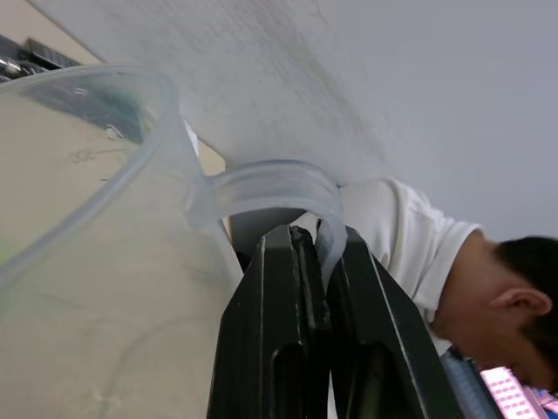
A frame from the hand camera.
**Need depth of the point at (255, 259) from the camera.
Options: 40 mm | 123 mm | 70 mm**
70 mm

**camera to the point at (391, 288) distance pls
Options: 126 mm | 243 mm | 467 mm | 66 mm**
66 mm

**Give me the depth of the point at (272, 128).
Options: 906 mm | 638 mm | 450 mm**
638 mm

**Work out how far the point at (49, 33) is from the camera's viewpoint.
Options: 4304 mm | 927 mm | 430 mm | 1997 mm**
430 mm

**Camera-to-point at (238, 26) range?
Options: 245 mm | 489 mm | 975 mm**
489 mm

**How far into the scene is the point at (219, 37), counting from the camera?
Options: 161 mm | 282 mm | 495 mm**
495 mm

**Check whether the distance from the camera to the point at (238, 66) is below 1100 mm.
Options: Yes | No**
Yes

